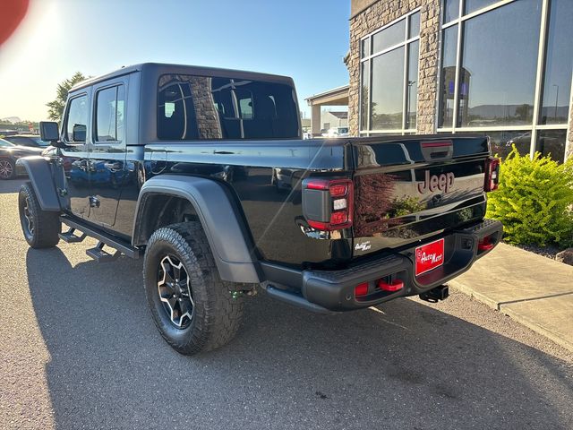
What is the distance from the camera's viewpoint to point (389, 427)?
89.4 inches

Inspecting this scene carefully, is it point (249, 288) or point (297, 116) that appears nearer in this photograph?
point (249, 288)

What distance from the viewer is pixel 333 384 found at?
269 cm

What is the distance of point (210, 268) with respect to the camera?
109 inches

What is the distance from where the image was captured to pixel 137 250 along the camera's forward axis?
365 cm

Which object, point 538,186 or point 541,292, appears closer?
point 541,292

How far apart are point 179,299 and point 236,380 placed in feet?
2.42

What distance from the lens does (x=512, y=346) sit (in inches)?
123

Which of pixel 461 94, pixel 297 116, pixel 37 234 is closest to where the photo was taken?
pixel 297 116

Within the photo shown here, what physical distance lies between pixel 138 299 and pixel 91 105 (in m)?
1.97

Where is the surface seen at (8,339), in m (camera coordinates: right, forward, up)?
(-2.13, 3.30, -0.96)

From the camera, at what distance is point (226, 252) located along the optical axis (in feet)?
8.42

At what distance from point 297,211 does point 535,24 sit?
234 inches

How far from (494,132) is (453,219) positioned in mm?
5020

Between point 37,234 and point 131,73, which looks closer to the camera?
point 131,73

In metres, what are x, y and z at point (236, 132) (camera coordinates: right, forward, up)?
(-0.46, 4.02, 0.77)

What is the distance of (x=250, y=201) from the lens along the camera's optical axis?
8.40 feet

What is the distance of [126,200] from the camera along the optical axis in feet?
12.0

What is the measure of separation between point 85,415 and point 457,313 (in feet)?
9.55

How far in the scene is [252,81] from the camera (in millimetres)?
4168

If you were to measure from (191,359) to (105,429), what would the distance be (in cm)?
77

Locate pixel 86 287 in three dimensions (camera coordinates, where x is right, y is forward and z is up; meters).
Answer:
(-2.05, 4.42, -0.74)

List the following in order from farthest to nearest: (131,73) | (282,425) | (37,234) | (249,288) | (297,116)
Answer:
(37,234)
(297,116)
(131,73)
(249,288)
(282,425)
